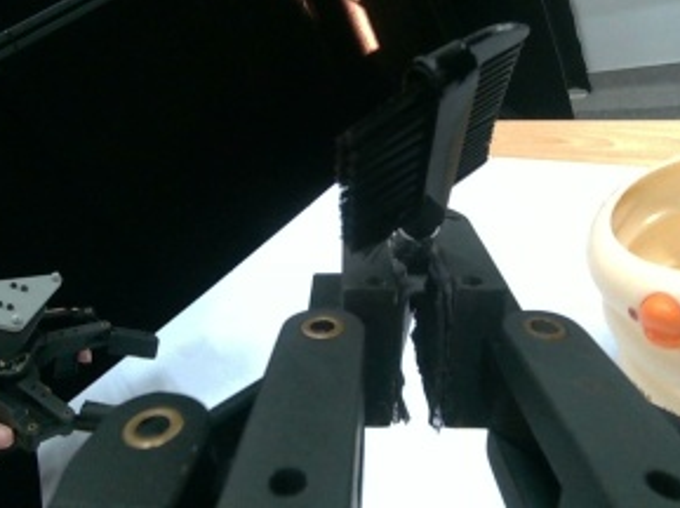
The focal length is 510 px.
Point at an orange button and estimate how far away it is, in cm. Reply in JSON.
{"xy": [662, 313], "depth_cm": 18.0}
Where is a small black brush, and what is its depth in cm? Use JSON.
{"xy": [415, 146], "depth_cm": 7.8}
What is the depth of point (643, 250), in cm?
24.0
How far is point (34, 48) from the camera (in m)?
0.95
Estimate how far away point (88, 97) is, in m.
1.01
